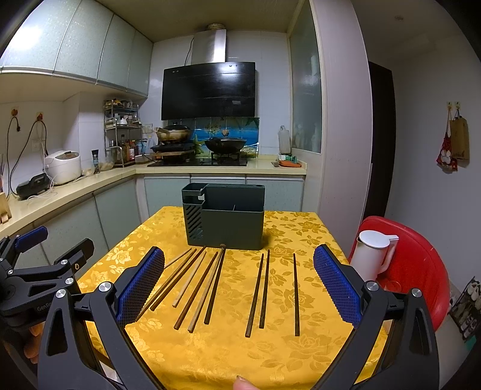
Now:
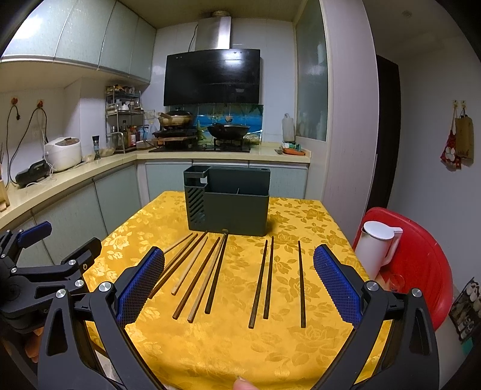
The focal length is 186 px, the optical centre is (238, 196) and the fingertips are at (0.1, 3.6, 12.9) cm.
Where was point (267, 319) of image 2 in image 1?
[263, 328]
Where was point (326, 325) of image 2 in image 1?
[319, 334]
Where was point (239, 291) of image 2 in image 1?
[236, 303]
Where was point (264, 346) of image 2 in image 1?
[260, 353]
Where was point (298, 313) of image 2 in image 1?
[293, 323]
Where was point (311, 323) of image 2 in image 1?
[304, 332]
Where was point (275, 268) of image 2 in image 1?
[270, 281]
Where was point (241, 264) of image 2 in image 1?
[238, 277]
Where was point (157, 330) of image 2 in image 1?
[159, 340]
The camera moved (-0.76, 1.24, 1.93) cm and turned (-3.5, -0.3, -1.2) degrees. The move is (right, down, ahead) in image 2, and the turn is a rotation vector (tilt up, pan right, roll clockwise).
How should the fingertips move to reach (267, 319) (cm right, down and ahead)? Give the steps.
Same point in image 1: (263, 328)
Lens distortion: too large to triangulate
Estimated depth ≈ 24.0 cm
Right of the camera ≈ 4.4 cm
Down from the camera ≈ 19.0 cm
From the fingertips = (right, down, depth) - fingertips = (4.4, 19.0, 24.0) - (0.1, 3.6, 12.9) = (4.3, 15.4, 11.1) cm
Between the fingers? no
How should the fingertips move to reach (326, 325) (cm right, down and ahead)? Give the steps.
Same point in image 1: (319, 334)
Lens distortion: too large to triangulate
Estimated depth ≈ 21.4 cm
Right of the camera ≈ 13.7 cm
Down from the camera ≈ 20.3 cm
From the fingertips = (right, down, depth) - fingertips = (13.7, 20.3, 21.4) - (0.1, 3.6, 12.9) = (13.6, 16.7, 8.5) cm
Between the fingers? no
